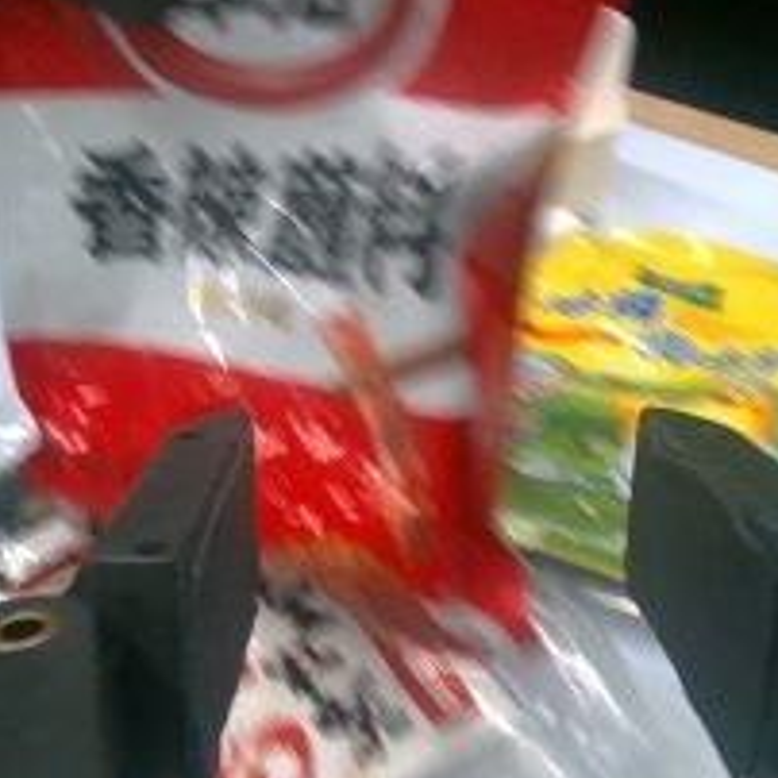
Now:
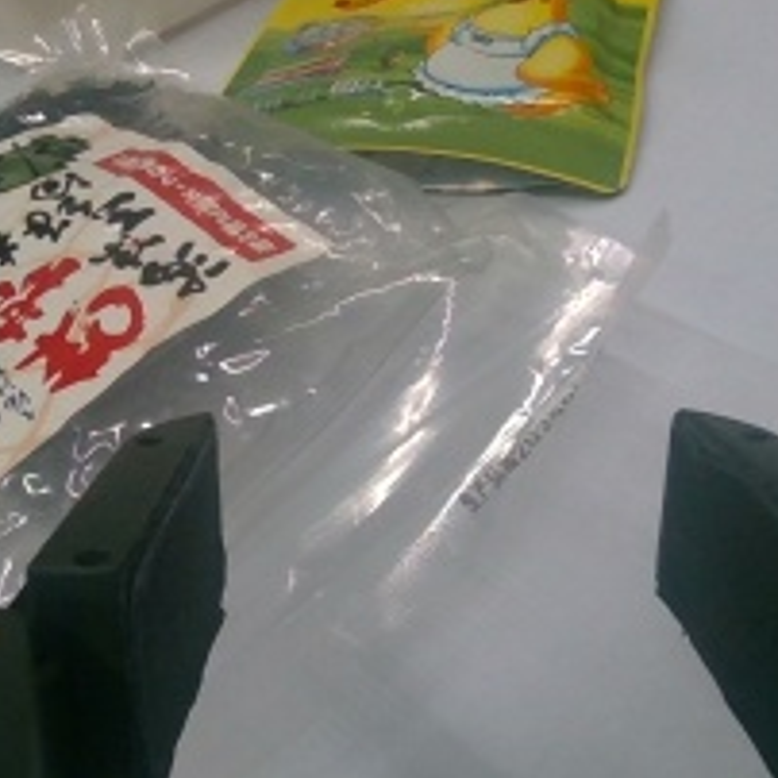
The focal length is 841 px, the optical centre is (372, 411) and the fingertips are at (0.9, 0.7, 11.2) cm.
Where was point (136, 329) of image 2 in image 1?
out of view
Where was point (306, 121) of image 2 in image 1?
[492, 501]
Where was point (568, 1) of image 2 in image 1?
[775, 416]
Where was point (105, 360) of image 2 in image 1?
out of view
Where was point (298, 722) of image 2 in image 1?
out of view
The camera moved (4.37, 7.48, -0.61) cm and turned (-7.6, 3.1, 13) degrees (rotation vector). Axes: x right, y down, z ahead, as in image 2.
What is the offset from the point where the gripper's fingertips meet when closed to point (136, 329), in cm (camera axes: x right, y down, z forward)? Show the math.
Match in image 1: out of view, so can't triangulate
Estimated depth ≈ 18.4 cm
Right of the camera = (x − centre x) × depth / focal length = (136 − 372) × 18.4 / 841 = -5.2 cm
Down from the camera = (y − centre y) × depth / focal length = (329 − 411) × 18.4 / 841 = -1.8 cm
Offset = (right, down, depth) − fingertips = (-5.2, -1.8, 18.4) − (0.9, 0.7, 11.2) = (-6.1, -2.5, 7.2) cm
If I closed now, would that point be between the fingertips? no
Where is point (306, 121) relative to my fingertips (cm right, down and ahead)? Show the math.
Match in image 1: (492, 501)
Lens distortion: small
With the camera's turn undone = (492, 501) rotated by (7.6, -3.1, -13) degrees = (450, 366)
Parallax in y = 366 − 121 = 245 px
Pixels from centre = 366 − 411 = -45 px
Depth = (focal length × move down − pixels from centre × move ahead) / parallax = (841 × 7.48 − (-45) × (-0.61)) / 245 = (6290.68 − 27.45) / 245 = 6263.23 / 245 = 25.6 cm
Right of the camera = (x − centre x) × depth / focal length = (306 − 372) × 25.6 / 841 = -2.0 cm
Down from the camera = (y − centre y) × depth / focal length = (121 − 411) × 25.6 / 841 = -8.8 cm
Offset = (right, down, depth) − fingertips = (-2.0, -8.8, 25.6) − (0.9, 0.7, 11.2) = (-2.9, -9.5, 14.4) cm
If I closed now, would that point be between the fingertips? no
